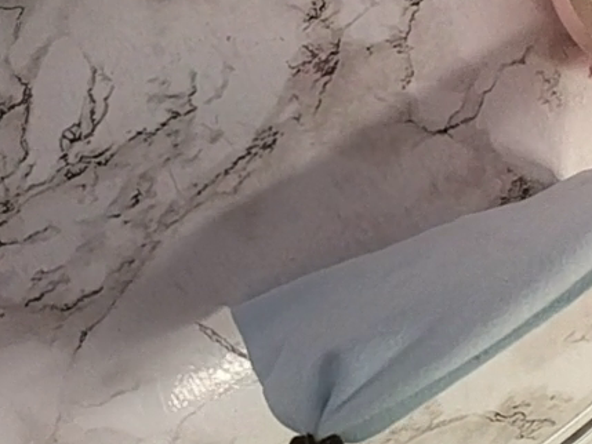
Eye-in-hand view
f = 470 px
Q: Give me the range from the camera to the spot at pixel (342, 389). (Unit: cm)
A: The camera sees the spot at pixel (342, 389) at a depth of 9.1 cm.
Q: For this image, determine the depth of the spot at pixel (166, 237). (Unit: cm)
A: The z-distance from the camera to the spot at pixel (166, 237) is 14.3 cm.
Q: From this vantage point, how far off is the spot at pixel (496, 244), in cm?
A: From the viewpoint of this photo, the spot at pixel (496, 244) is 10.3 cm away.
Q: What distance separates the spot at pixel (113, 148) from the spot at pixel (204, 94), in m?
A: The actual distance between the spot at pixel (113, 148) and the spot at pixel (204, 94) is close to 0.033 m.
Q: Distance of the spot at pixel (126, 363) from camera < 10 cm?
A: No.
